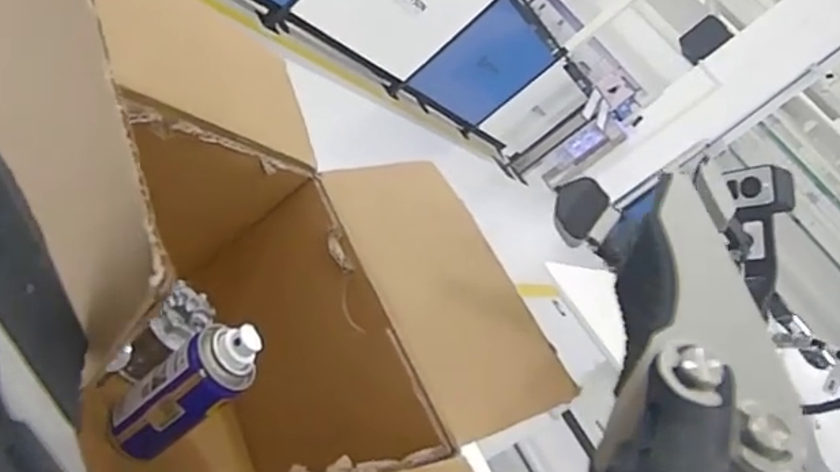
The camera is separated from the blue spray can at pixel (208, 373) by 372 millimetres.
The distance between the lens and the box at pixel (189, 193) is 486 millimetres.
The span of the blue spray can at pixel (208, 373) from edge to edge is 39 millimetres.
